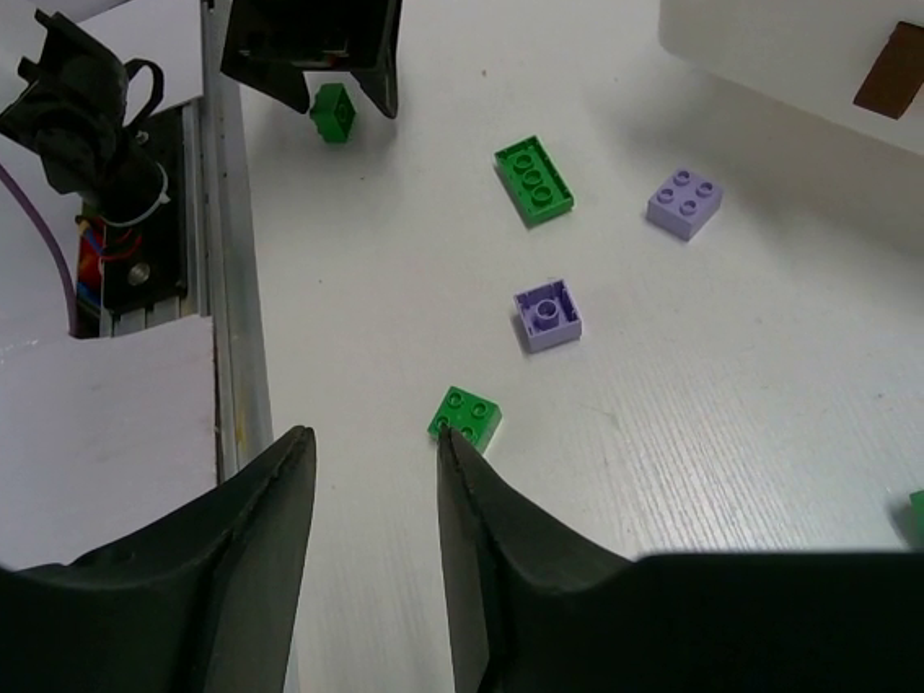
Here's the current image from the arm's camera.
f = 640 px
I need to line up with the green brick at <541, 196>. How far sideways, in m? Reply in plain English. That's 0.099m right.
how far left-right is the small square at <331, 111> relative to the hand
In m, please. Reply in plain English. Close to 0.051m left.
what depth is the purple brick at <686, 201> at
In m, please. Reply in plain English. Approximately 0.385m.
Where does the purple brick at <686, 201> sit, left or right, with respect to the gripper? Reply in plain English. The answer is right.
